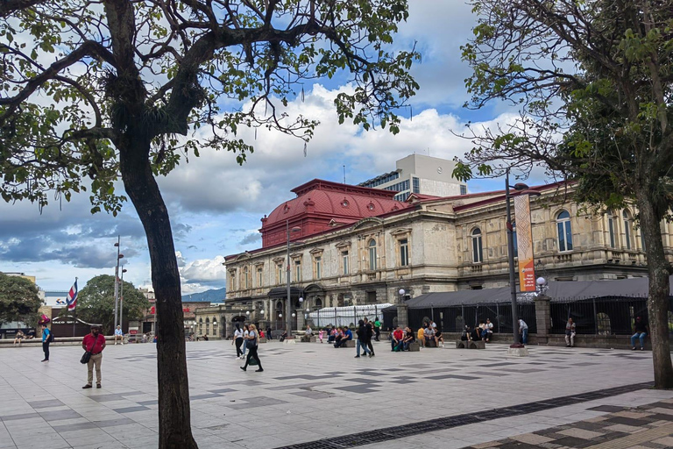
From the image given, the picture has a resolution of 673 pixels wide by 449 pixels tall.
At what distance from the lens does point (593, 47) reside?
12.3 meters

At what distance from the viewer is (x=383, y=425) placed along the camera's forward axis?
8781 millimetres

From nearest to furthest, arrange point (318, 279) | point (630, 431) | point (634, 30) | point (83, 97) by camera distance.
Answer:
1. point (630, 431)
2. point (83, 97)
3. point (634, 30)
4. point (318, 279)

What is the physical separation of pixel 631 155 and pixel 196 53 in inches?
449

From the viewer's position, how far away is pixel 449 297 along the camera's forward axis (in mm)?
37750

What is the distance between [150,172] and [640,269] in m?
36.6

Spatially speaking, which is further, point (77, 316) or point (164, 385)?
point (77, 316)

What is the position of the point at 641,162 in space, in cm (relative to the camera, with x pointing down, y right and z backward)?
(-138, 681, -1203)

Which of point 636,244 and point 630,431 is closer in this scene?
point 630,431

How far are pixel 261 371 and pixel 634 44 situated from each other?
14.1 m

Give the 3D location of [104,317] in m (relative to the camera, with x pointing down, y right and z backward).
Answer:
(12.63, -31.37, -73.00)

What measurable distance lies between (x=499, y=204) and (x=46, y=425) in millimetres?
36095

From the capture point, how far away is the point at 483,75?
13227mm

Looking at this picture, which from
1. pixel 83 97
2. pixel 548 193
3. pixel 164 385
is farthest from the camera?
pixel 548 193

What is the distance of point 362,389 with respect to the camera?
1291 cm

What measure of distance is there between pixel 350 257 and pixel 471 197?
13.2m

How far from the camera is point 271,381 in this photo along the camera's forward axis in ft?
50.0

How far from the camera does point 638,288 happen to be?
86.5 ft

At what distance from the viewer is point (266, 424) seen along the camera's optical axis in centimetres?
909

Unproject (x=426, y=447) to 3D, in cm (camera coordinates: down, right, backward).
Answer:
(305, 123, -738)

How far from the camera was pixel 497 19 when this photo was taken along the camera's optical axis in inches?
485

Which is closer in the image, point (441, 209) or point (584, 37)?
point (584, 37)

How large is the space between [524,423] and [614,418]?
4.88 ft
